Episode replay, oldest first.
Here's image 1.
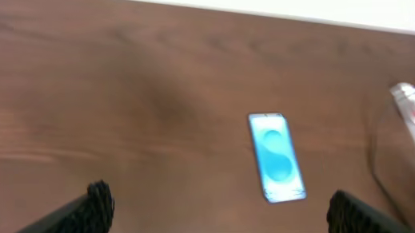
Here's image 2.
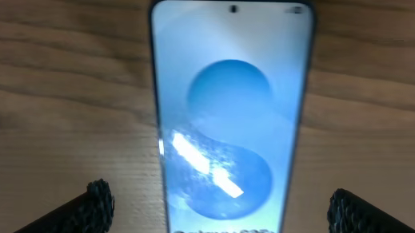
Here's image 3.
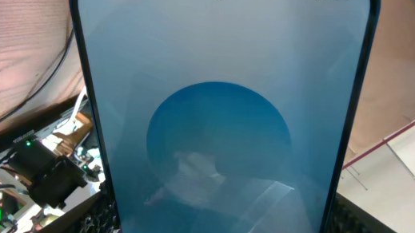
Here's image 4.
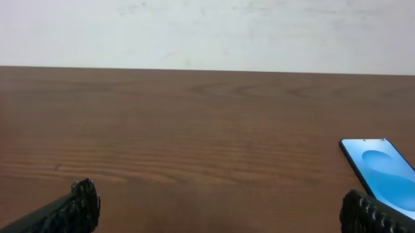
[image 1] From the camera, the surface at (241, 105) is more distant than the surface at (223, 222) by 0.101 m.
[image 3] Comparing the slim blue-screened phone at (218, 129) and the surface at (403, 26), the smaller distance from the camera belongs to the slim blue-screened phone at (218, 129).
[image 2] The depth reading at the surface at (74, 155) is 0.153 m.
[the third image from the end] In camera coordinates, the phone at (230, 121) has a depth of 0.136 m.
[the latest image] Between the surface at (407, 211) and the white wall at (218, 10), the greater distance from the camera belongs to the white wall at (218, 10).
